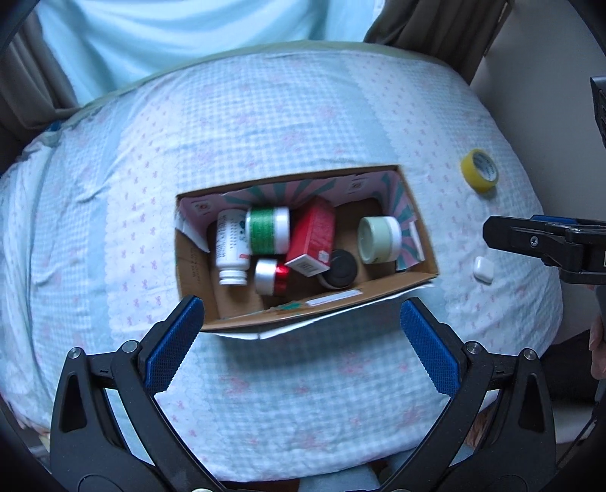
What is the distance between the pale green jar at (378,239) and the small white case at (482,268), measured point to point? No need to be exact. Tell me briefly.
Roughly 24 cm in a straight line.
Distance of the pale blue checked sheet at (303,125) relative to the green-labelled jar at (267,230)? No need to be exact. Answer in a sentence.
It comes to 24 cm.
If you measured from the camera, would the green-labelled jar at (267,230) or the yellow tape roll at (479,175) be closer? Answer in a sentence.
The closer one is the green-labelled jar.
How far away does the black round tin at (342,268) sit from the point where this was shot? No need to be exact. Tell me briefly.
Around 29 cm.
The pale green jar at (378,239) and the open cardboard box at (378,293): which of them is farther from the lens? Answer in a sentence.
The pale green jar is more distant.
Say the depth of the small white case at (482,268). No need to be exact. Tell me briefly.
33 cm from the camera.
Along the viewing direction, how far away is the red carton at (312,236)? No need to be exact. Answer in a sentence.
It's 28 cm away.
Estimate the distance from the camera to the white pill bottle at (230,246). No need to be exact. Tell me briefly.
Somewhere near 29 cm.
